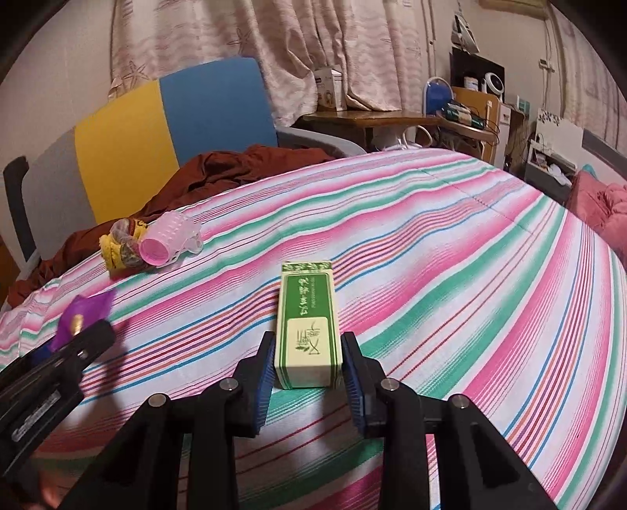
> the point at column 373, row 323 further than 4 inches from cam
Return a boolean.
true
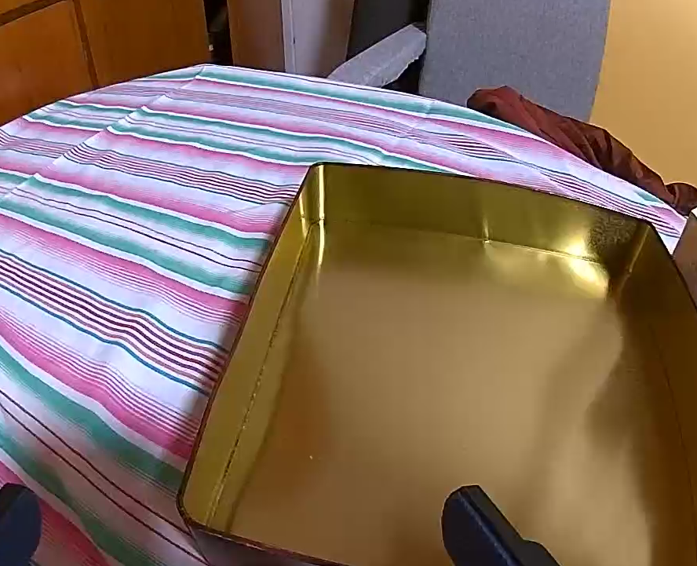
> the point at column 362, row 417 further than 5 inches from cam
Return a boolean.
true
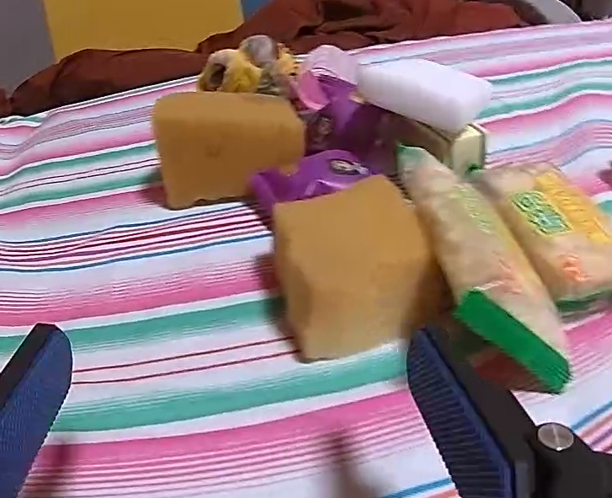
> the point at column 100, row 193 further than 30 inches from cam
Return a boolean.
false
